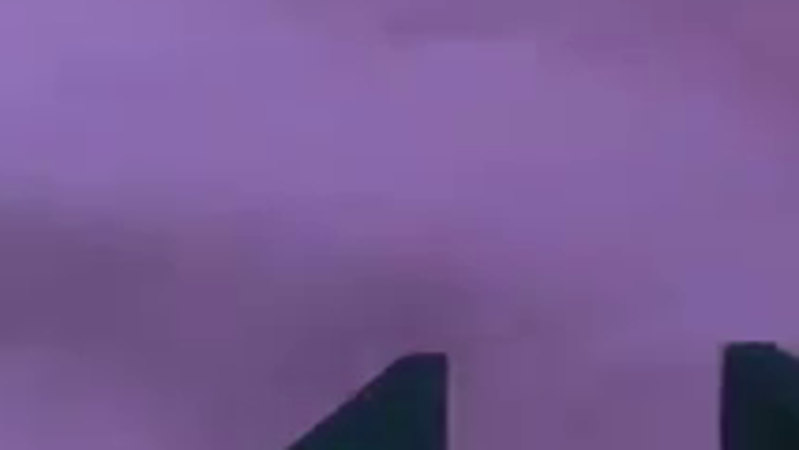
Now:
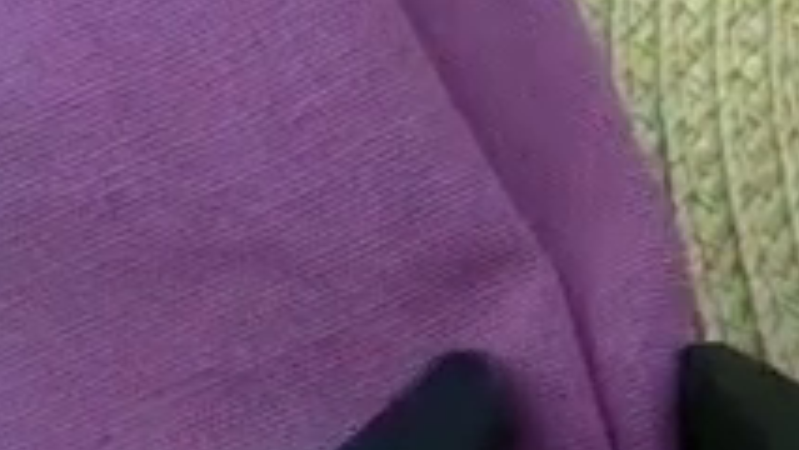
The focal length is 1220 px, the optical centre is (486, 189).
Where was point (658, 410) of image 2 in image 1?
on the gripper
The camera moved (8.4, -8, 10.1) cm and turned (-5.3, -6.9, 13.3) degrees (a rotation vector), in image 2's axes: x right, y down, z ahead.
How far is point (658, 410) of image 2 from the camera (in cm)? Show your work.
Same point in image 1: it moves with the camera, so can't triangulate
Depth: about 10.8 cm
